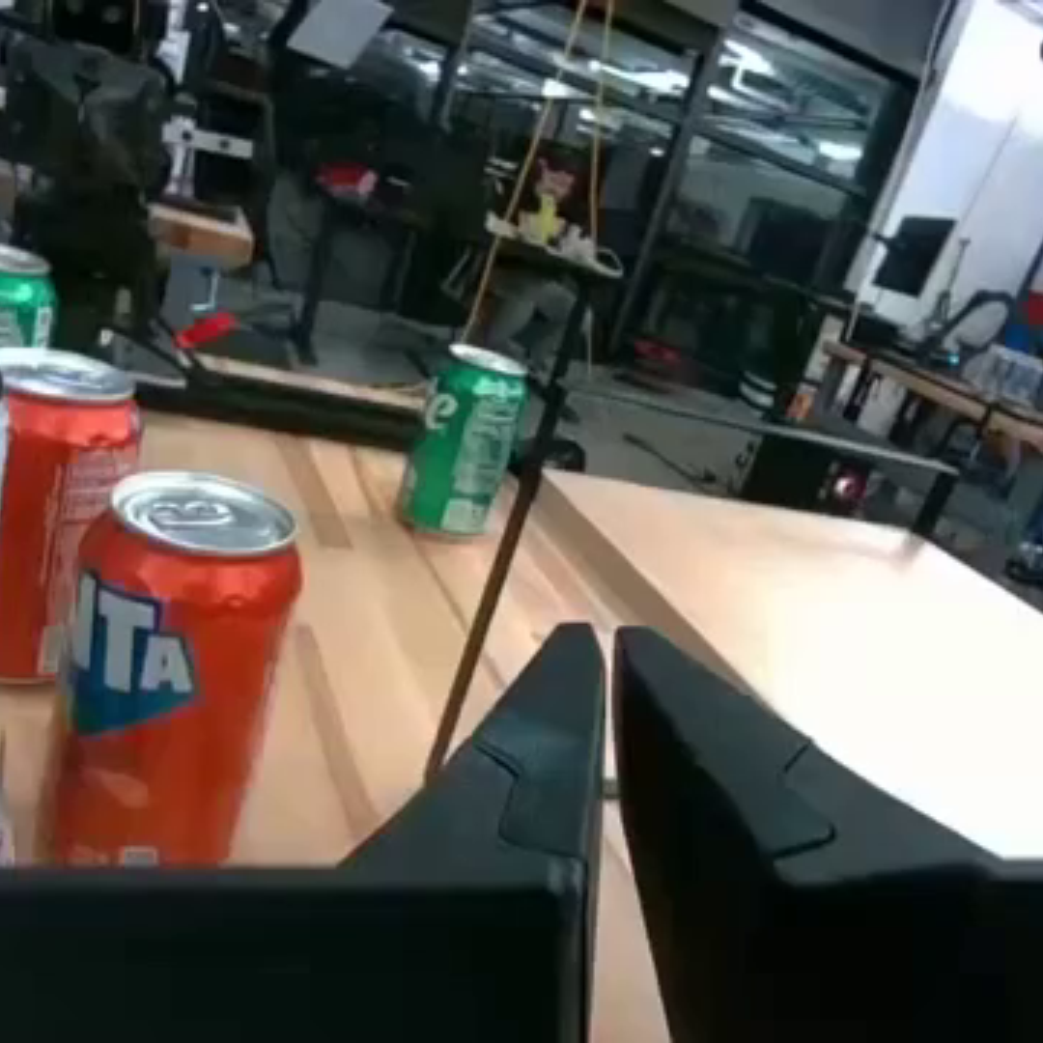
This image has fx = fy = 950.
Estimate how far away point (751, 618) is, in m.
0.275
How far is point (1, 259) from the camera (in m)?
0.483
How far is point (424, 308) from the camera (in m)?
4.294
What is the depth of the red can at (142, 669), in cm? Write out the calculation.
Physical size ≈ 5.7 cm
Edge pixels: (68, 658), (268, 690)
Apparent size = √((268 - 68)² + (690 - 658)²) = 203 px
Distance from the camera = focal length · physical size / apparent size = 950 · 5.7 / 203 = 26.7 cm
